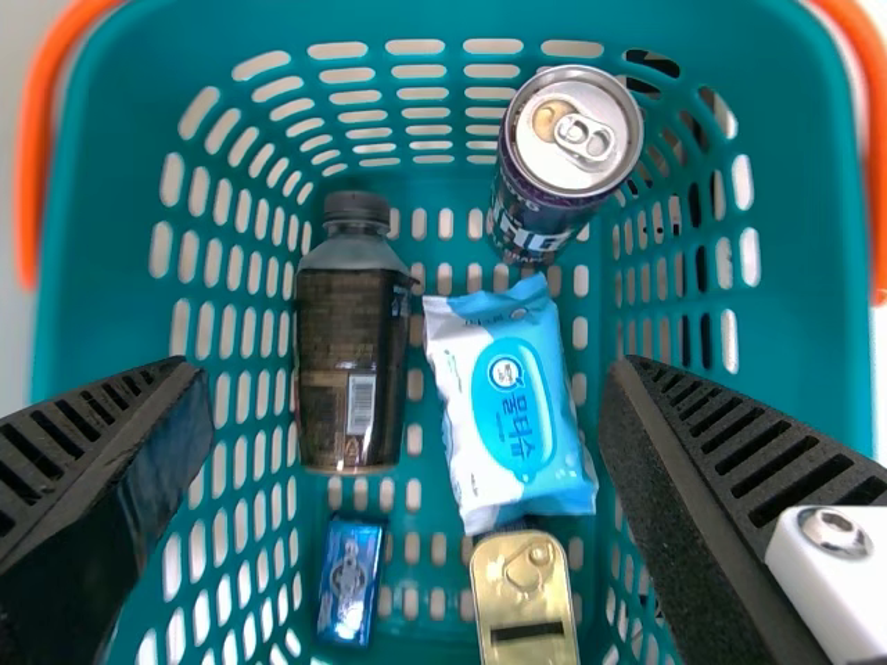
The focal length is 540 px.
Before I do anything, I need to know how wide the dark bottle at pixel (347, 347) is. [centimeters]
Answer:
About 6.4 centimeters
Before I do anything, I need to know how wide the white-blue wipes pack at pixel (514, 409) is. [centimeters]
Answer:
About 7.3 centimeters
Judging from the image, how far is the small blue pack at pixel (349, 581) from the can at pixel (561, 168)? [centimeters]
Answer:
About 27.8 centimeters
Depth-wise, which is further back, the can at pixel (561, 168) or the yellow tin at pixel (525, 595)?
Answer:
The yellow tin
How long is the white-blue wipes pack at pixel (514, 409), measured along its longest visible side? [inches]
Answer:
About 5.5 inches
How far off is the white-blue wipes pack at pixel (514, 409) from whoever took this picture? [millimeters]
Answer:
About 309 millimeters
